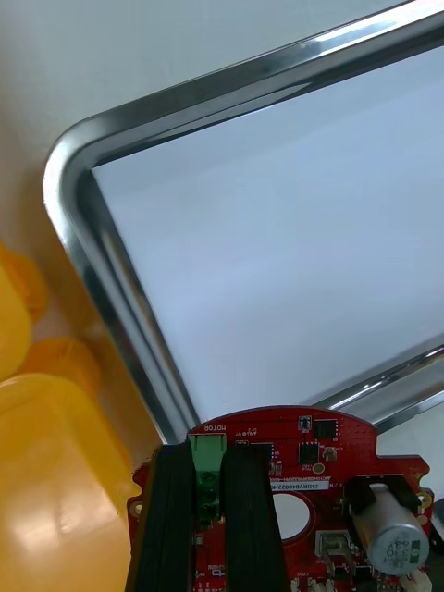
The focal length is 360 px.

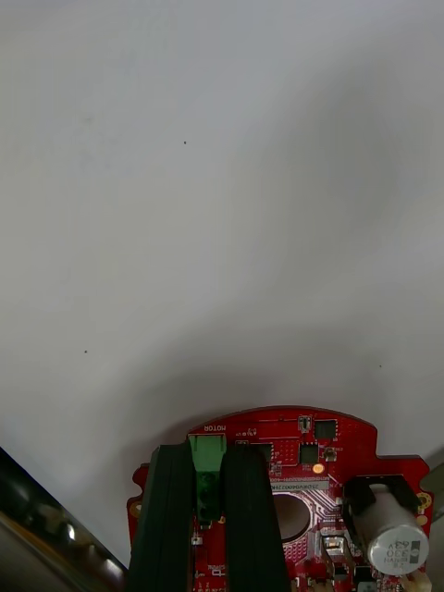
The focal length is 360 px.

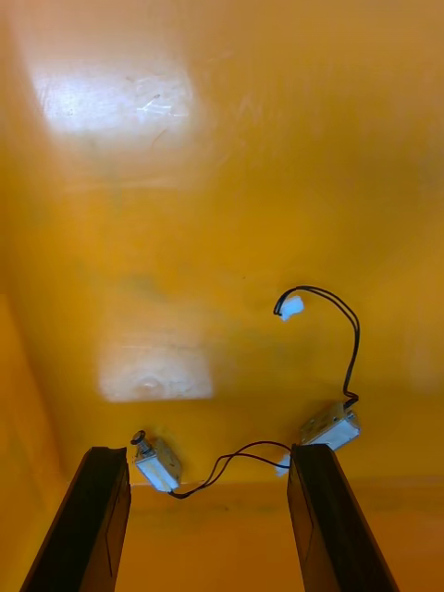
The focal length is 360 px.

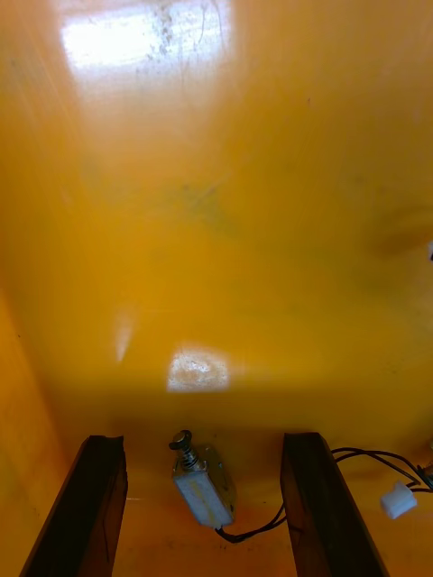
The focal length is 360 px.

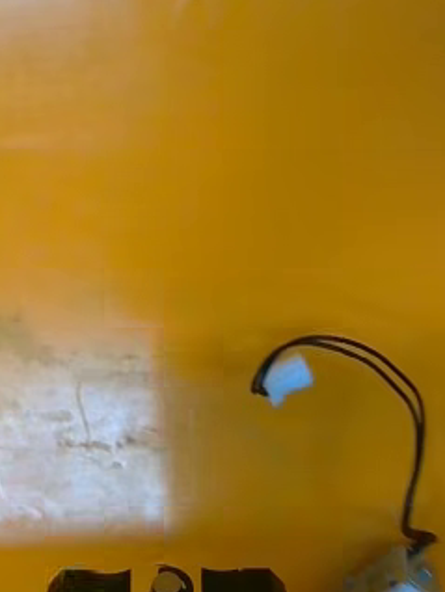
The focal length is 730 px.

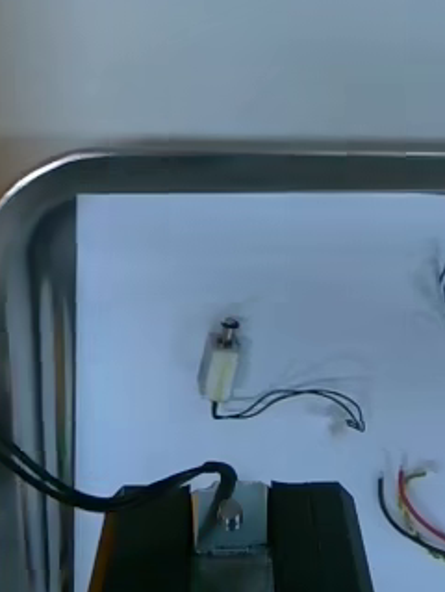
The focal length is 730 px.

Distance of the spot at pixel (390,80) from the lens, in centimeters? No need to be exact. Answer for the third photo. 10
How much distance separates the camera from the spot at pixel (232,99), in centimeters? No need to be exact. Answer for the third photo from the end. 6
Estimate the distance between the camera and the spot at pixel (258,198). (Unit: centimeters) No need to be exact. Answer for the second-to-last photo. 12
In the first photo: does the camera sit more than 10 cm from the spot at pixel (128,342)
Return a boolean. True
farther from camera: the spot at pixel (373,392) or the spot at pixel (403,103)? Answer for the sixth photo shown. spot at pixel (373,392)
